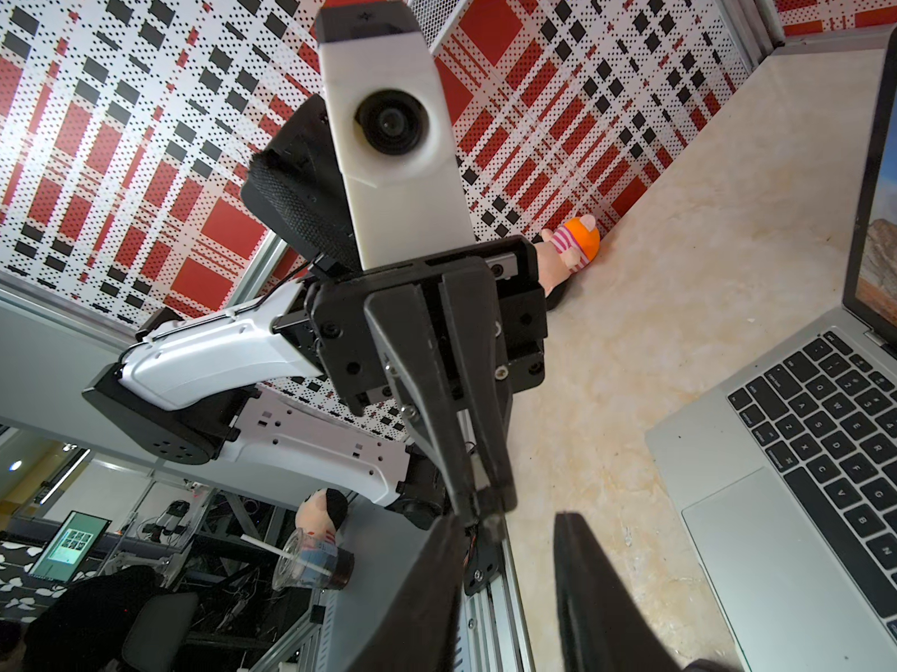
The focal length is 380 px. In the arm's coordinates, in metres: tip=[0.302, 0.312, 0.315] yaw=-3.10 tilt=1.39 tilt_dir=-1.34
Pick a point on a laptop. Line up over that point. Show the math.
Laptop: at (849, 474)
Where the gripper would land: below the image
Gap right in the image ≈ 0.076 m
Gap up in the image ≈ 0.107 m
Image right, in the arm's axes = (cos(yaw), sin(yaw)) = (cos(-3.10), sin(-3.10)) = (-0.999, -0.042)
Image up, in the arm's axes = (-sin(yaw), cos(yaw)) = (0.042, -0.999)
Move = gap right × image right + gap up × image up = 0.076 × (-0.999, -0.042) + 0.107 × (0.042, -0.999) = (-0.071, -0.110) m
Target = tip + move = (0.302, 0.312) + (-0.071, -0.110) = (0.231, 0.202) m
Distance to move = √((-0.071)² + (-0.110)²) = 0.131 m
Lined up before moving (within 0.02 m)? 0.131 ≥ 0.02, so no
